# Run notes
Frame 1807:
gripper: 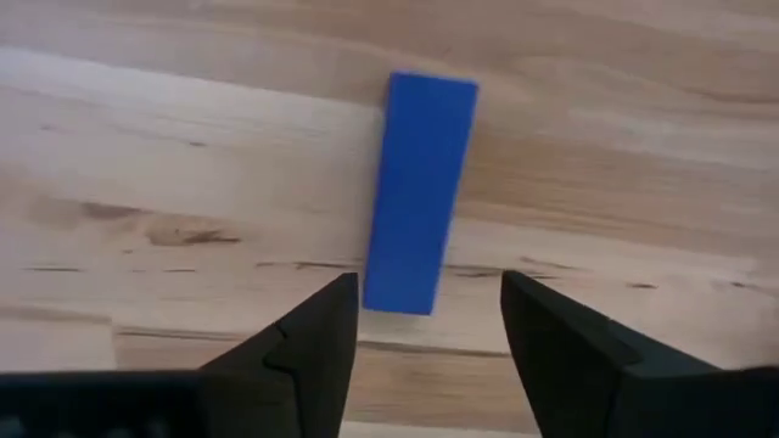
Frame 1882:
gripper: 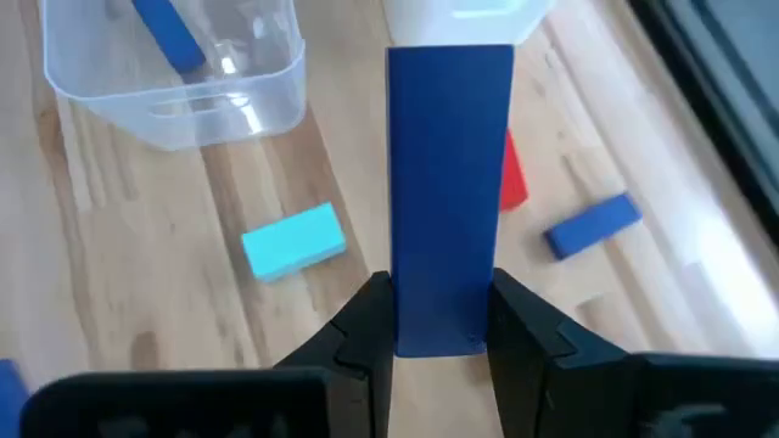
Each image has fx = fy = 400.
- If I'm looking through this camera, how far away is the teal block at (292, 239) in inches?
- ~9.9 in
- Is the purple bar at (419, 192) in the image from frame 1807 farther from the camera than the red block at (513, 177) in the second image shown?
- no
